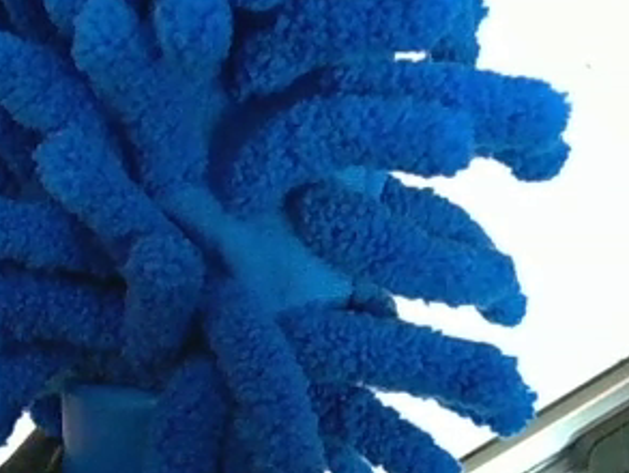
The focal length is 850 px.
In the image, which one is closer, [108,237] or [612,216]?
[108,237]

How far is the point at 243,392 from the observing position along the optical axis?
0.303 feet

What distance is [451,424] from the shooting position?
11.57 inches

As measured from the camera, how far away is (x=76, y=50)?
0.274 ft

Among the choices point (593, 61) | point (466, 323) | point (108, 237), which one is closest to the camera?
point (108, 237)

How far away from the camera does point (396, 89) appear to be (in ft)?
0.310

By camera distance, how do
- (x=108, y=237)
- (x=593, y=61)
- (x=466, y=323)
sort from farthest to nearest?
(x=593, y=61) → (x=466, y=323) → (x=108, y=237)

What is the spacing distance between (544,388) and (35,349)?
0.238 m

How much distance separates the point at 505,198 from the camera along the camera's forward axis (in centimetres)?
30.8

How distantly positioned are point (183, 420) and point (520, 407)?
3.9 centimetres

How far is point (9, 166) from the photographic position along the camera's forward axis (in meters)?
0.093

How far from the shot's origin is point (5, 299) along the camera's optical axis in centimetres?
9.1

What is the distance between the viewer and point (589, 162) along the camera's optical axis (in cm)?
31.7

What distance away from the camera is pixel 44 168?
0.282 ft

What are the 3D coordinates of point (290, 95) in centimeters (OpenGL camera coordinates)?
(-0.3, 1.5, -9.4)

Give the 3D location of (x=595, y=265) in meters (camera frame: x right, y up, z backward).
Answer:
(0.096, -0.011, -0.314)

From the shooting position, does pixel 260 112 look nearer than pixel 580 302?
Yes

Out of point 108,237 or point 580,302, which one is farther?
point 580,302

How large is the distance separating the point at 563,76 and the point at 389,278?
24.1 centimetres

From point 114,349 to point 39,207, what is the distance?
0.018 meters

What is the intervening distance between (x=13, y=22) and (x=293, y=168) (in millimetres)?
34

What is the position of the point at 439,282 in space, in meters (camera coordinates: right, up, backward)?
(0.013, -0.005, -0.096)
